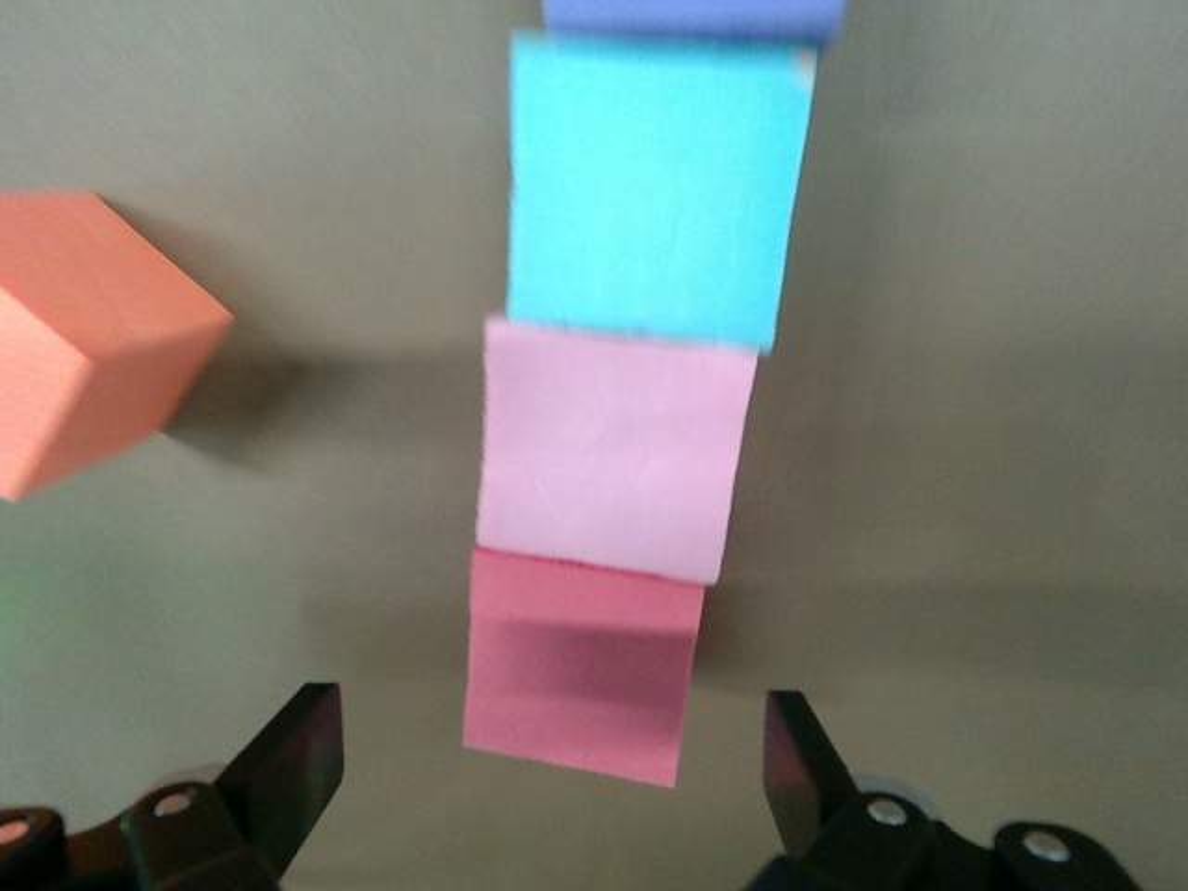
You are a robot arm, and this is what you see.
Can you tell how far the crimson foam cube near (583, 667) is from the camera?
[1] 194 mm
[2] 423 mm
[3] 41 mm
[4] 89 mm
1
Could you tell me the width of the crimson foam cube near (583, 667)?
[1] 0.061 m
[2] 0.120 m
1
